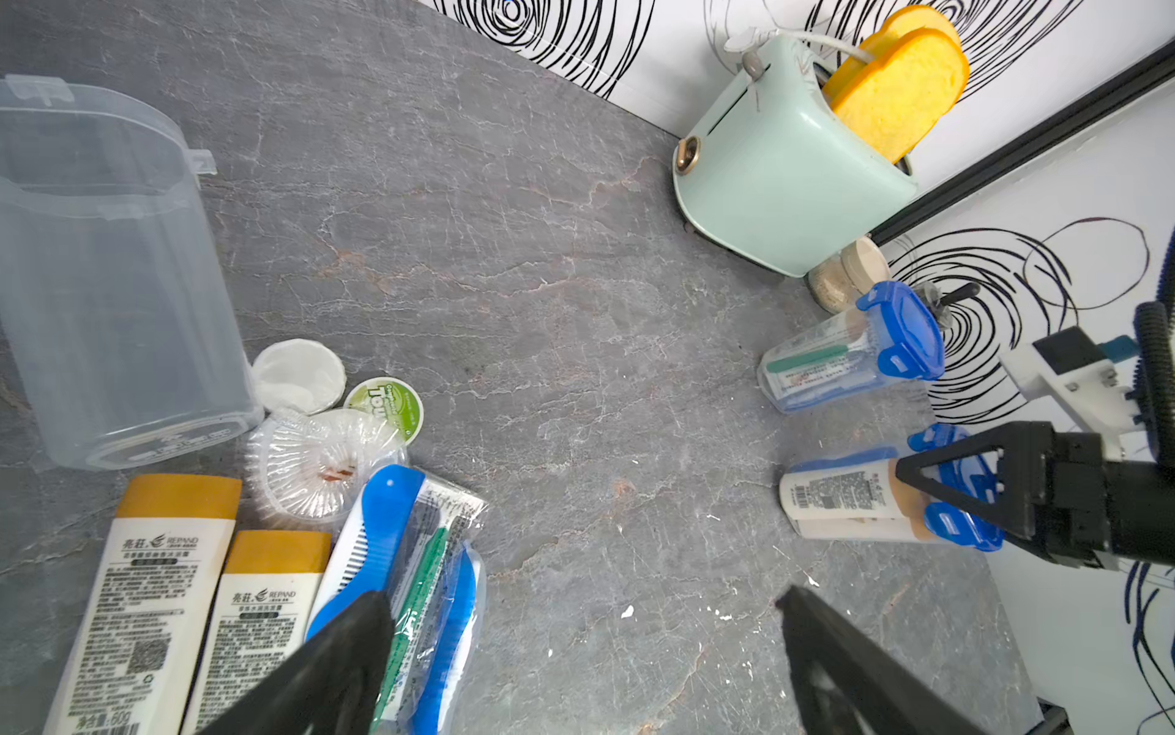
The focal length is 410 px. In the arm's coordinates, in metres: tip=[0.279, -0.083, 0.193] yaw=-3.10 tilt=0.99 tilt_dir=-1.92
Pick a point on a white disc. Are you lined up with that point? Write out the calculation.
White disc: at (298, 375)
Spot straight below the gripper: (432, 582)
Gap right in the picture ≈ -0.089 m
Gap up in the picture ≈ 0.104 m
Picture right, in the arm's axes = (cos(yaw), sin(yaw)) = (cos(-3.10), sin(-3.10)) = (-0.999, -0.042)
Picture up, in the arm's axes = (-sin(yaw), cos(yaw)) = (0.042, -0.999)
Move = gap right × picture right + gap up × picture up = -0.089 × (-0.999, -0.042) + 0.104 × (0.042, -0.999) = (0.093, -0.100) m
Target = tip + move = (0.279, -0.083) + (0.093, -0.100) = (0.372, -0.183) m
Length of the move = √(0.093² + (-0.100)²) = 0.137 m
Lined up (within 0.02 m)? 0.137 ≥ 0.02, so no
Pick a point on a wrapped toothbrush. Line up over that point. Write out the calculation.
Wrapped toothbrush: at (432, 566)
Spot straight below the gripper: (432, 582)
Gap right in the picture ≈ -0.002 m
Gap up in the picture ≈ 0.008 m
Picture right, in the arm's axes = (cos(yaw), sin(yaw)) = (cos(-3.10), sin(-3.10)) = (-0.999, -0.042)
Picture up, in the arm's axes = (-sin(yaw), cos(yaw)) = (0.042, -0.999)
Move = gap right × picture right + gap up × picture up = -0.002 × (-0.999, -0.042) + 0.008 × (0.042, -0.999) = (0.002, -0.008) m
Target = tip + move = (0.279, -0.083) + (0.002, -0.008) = (0.281, -0.091) m
Length of the move = √(0.002² + (-0.008)²) = 0.008 m
Lined up before moving (within 0.02 m)? 0.008 < 0.02, so yes
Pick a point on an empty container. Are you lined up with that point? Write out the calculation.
Empty container: at (114, 287)
Spot straight below the gripper: (432, 582)
Gap right in the picture ≈ -0.156 m
Gap up in the picture ≈ 0.113 m
Picture right, in the arm's axes = (cos(yaw), sin(yaw)) = (cos(-3.10), sin(-3.10)) = (-0.999, -0.042)
Picture up, in the arm's axes = (-sin(yaw), cos(yaw)) = (0.042, -0.999)
Move = gap right × picture right + gap up × picture up = -0.156 × (-0.999, -0.042) + 0.113 × (0.042, -0.999) = (0.161, -0.106) m
Target = tip + move = (0.279, -0.083) + (0.161, -0.106) = (0.440, -0.189) m
Length of the move = √(0.161² + (-0.106)²) = 0.193 m
Lined up (within 0.02 m)? 0.193 ≥ 0.02, so no
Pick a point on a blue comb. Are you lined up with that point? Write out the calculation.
Blue comb: at (375, 522)
Spot straight below the gripper: (432, 582)
Gap right in the picture ≈ -0.035 m
Gap up in the picture ≈ 0.028 m
Picture right, in the arm's axes = (cos(yaw), sin(yaw)) = (cos(-3.10), sin(-3.10)) = (-0.999, -0.042)
Picture up, in the arm's axes = (-sin(yaw), cos(yaw)) = (0.042, -0.999)
Move = gap right × picture right + gap up × picture up = -0.035 × (-0.999, -0.042) + 0.028 × (0.042, -0.999) = (0.036, -0.027) m
Target = tip + move = (0.279, -0.083) + (0.036, -0.027) = (0.315, -0.110) m
Length of the move = √(0.036² + (-0.027)²) = 0.045 m
Lined up (within 0.02 m)? 0.045 ≥ 0.02, so no
